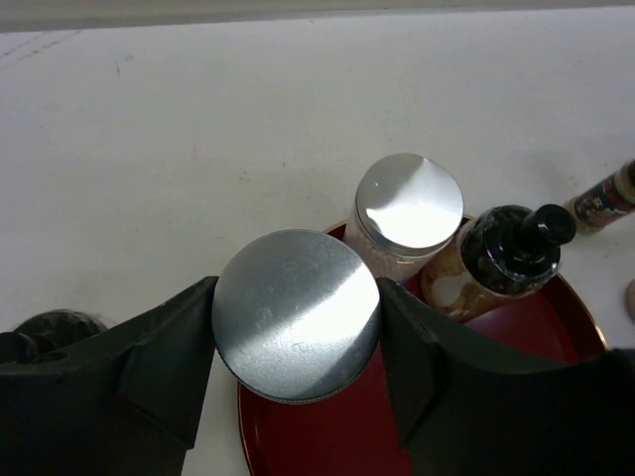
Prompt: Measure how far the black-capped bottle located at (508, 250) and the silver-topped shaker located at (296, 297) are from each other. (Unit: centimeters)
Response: ~16.9 cm

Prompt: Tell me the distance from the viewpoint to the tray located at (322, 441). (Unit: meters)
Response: ~0.301 m

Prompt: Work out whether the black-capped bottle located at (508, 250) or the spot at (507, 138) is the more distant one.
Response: the spot at (507, 138)

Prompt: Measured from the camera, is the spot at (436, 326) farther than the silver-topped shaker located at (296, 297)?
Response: no

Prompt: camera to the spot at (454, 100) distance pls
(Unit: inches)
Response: ~16.8 in

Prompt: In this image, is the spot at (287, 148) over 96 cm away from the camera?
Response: no

